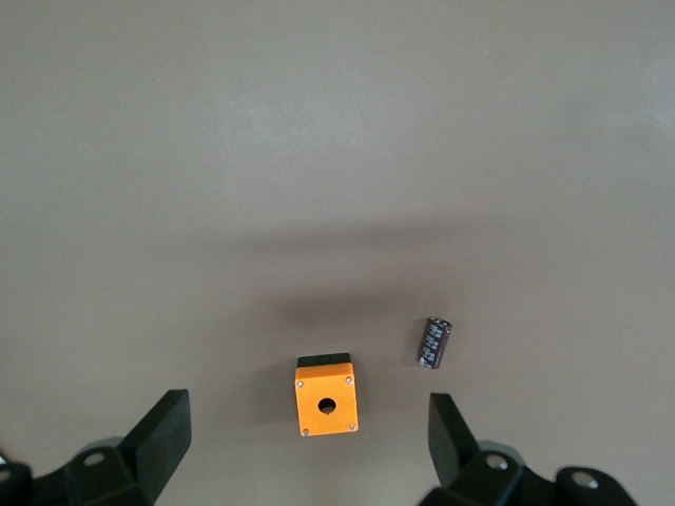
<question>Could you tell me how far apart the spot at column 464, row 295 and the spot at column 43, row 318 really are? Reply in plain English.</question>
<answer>The straight-line distance between the spot at column 464, row 295 and the spot at column 43, row 318 is 551 mm.</answer>
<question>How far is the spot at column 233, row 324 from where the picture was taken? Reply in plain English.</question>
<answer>The distance between the camera and the spot at column 233, row 324 comes out to 537 mm.</answer>
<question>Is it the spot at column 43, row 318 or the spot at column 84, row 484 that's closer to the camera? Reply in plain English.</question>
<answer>Of the spot at column 43, row 318 and the spot at column 84, row 484, the camera is closer to the spot at column 84, row 484.</answer>
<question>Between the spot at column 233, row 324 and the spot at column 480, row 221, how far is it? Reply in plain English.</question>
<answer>The spot at column 233, row 324 lies at a distance from the spot at column 480, row 221 of about 348 mm.</answer>
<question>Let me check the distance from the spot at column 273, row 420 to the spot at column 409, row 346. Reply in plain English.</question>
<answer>Between the spot at column 273, row 420 and the spot at column 409, row 346, the distance is 216 mm.</answer>
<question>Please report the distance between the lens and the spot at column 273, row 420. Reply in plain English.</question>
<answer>The depth of the spot at column 273, row 420 is 567 mm.</answer>
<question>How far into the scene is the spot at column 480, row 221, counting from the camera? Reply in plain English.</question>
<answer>In camera coordinates, the spot at column 480, row 221 has a depth of 527 mm.</answer>
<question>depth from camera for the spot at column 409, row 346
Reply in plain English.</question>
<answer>The spot at column 409, row 346 has a depth from the camera of 556 mm.</answer>
